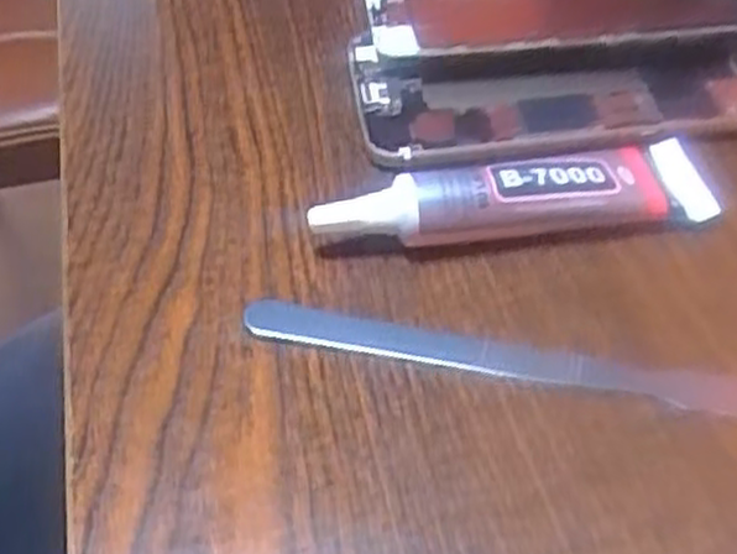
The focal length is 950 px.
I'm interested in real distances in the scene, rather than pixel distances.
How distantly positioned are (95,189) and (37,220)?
3.748ft

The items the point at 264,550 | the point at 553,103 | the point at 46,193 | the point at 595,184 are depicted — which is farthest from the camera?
the point at 46,193

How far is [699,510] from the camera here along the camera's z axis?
0.651 feet

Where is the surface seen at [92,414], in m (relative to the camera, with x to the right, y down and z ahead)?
(-0.064, 0.032, 0.218)

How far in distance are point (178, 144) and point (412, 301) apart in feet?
0.309

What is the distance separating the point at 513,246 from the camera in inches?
9.79

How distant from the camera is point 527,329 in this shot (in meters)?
0.234

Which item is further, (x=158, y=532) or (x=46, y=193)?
(x=46, y=193)

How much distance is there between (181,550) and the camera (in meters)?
0.194

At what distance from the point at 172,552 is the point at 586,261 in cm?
12.5

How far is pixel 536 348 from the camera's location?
0.228m

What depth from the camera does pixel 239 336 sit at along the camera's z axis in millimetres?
232

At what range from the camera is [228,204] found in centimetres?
26.8

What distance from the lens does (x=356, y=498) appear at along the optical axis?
0.202m

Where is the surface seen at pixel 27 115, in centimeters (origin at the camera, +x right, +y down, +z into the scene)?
(-30.1, -14.3, 82.9)

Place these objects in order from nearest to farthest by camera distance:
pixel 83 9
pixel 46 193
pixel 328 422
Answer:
pixel 328 422 < pixel 83 9 < pixel 46 193

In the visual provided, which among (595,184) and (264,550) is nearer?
(264,550)

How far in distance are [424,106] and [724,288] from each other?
0.103m

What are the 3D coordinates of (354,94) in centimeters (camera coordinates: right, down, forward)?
(-0.4, -5.7, 29.4)

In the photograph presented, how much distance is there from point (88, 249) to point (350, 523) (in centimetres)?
11.0

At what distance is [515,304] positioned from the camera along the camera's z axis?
0.786 ft

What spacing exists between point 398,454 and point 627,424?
0.051 metres
